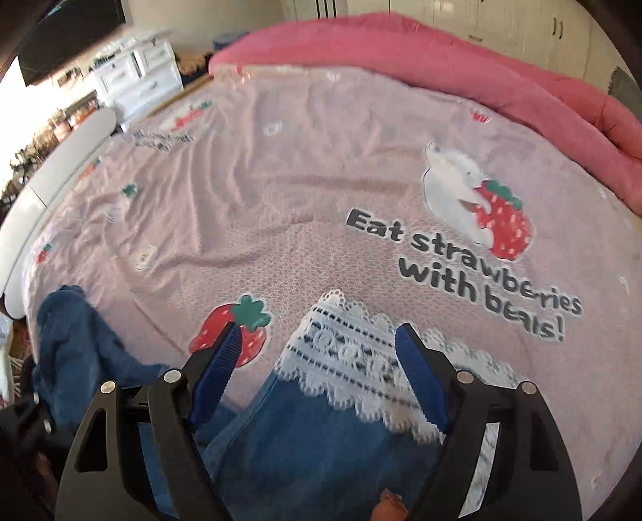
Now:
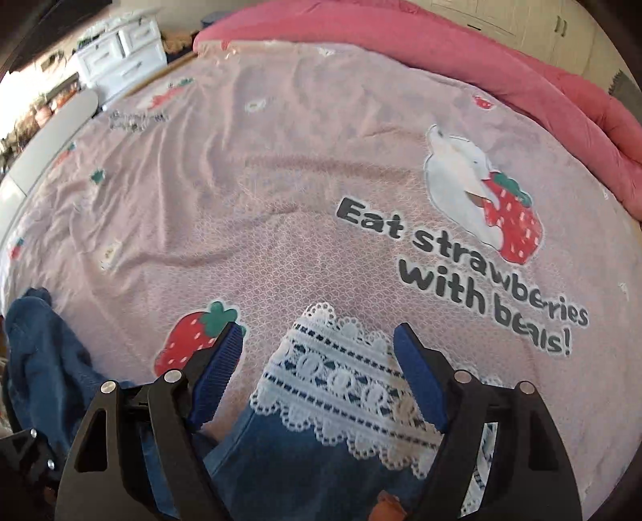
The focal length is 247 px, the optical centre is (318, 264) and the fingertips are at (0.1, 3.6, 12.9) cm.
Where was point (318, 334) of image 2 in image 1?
[331, 314]
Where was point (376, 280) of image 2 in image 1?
[379, 274]
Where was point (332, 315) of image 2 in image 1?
[342, 299]
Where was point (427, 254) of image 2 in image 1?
[423, 253]
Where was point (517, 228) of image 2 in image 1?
[508, 229]
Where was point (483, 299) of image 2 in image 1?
[474, 289]
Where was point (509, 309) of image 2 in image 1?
[499, 299]
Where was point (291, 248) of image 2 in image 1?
[309, 250]
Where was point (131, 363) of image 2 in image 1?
[167, 347]
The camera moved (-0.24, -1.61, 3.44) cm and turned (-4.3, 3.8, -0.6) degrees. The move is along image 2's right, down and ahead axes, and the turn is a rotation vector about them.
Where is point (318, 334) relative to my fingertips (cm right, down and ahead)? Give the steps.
Same point in image 1: (331, 314)
Lens distortion: small
Without the rotation = (331, 314) rotated by (4.3, -3.8, 0.6) degrees = (314, 295)
Shift in y = 295 - 334 = -39 px
Pixels from centre = 295 - 264 = 31 px
Depth = (focal length * move down - pixels from centre * move ahead) / shift = (247 * (-1.61) - 31 * 3.44) / (-39) = (-397.67 - 106.64) / (-39) = -504.31 / (-39) = 12.9 cm
Right of the camera = (x - centre x) * depth / focal length = (318 - 318) * 12.9 / 247 = 0.0 cm
Down from the camera = (y - centre y) * depth / focal length = (334 - 264) * 12.9 / 247 = 3.7 cm
From the fingertips = (right, down, depth) - fingertips = (0.0, 3.7, 12.9) - (0.1, 3.6, 12.9) = (-0.1, 0.1, 0.0) cm
Between the fingers? yes
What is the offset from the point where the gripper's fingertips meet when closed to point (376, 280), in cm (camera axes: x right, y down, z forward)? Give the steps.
Same point in image 1: (379, 274)
Lens distortion: small
Without the rotation = (379, 274) rotated by (4.3, -3.8, 0.6) degrees = (362, 256)
Shift in y = 256 - 280 = -24 px
Pixels from centre = 256 - 264 = -8 px
Depth = (focal length * move down - pixels from centre * move ahead) / shift = (247 * (-1.61) - (-8) * 3.44) / (-24) = (-397.67 - (-27.52)) / (-24) = -370.15 / (-24) = 15.4 cm
Right of the camera = (x - centre x) * depth / focal length = (376 - 318) * 15.4 / 247 = 3.6 cm
Down from the camera = (y - centre y) * depth / focal length = (280 - 264) * 15.4 / 247 = 1.0 cm
From the fingertips = (right, down, depth) - fingertips = (3.6, 1.0, 15.4) - (0.1, 3.6, 12.9) = (3.5, -2.6, 2.5) cm
Between the fingers? no
